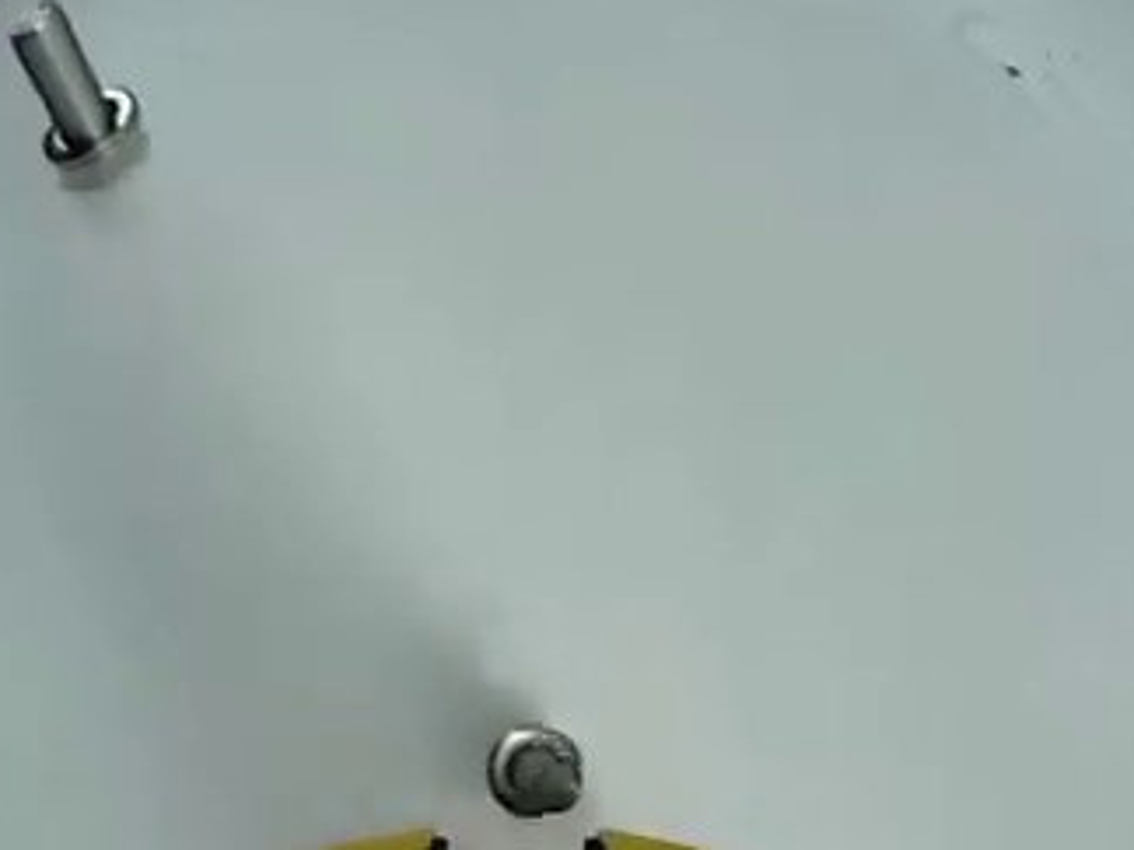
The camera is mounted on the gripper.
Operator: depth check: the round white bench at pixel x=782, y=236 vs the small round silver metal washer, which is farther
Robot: the round white bench
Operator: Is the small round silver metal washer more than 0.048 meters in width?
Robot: no
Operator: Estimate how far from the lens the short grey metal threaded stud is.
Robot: about 0.177 meters
